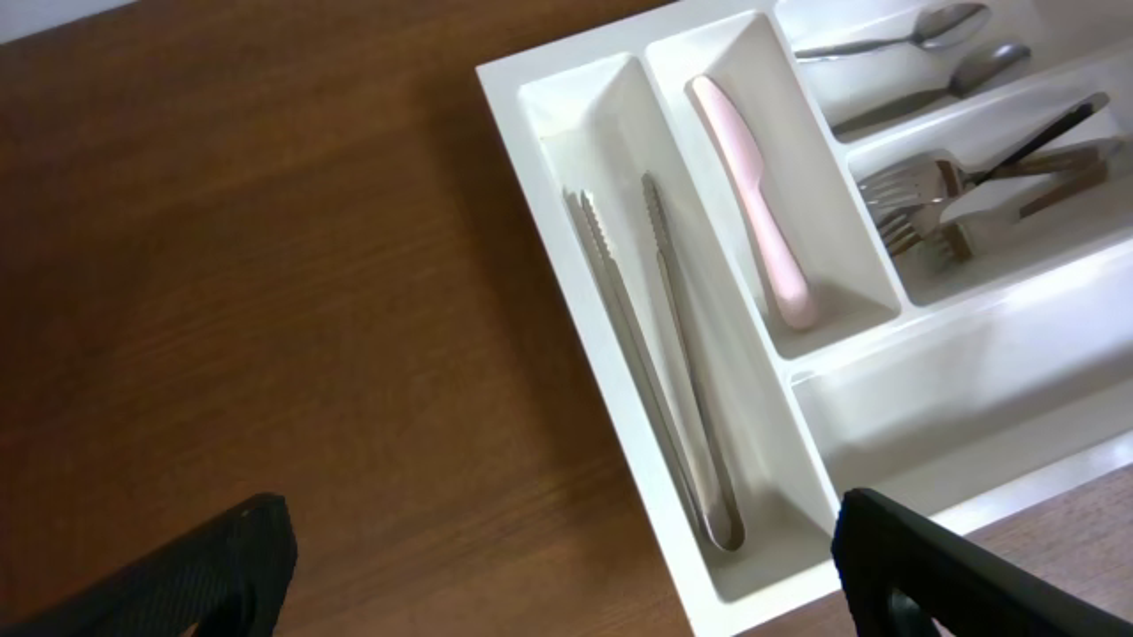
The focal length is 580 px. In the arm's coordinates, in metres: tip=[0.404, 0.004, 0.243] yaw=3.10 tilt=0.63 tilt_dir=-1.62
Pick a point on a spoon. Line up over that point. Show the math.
Spoon: at (933, 34)
Where the gripper would land: (560, 448)
Error right in the picture ≈ 0.250 m
Error up in the picture ≈ 0.278 m
Picture right, in the arm's axes = (cos(yaw), sin(yaw)) = (cos(3.10), sin(3.10)) = (-0.999, 0.042)
Picture up, in the arm's axes = (-sin(yaw), cos(yaw)) = (-0.042, -0.999)
Move = error right * picture right + error up * picture up = 0.250 * (-0.999, 0.042) + 0.278 * (-0.042, -0.999) = (-0.261, -0.267) m
Goal = tip + move = (0.404, 0.004) + (-0.261, -0.267) = (0.143, -0.263) m
Length of the move = sqrt((-0.261)^2 + (-0.267)^2) = 0.373 m
Already lined up (within 0.02 m)? 0.373 >= 0.02, so no
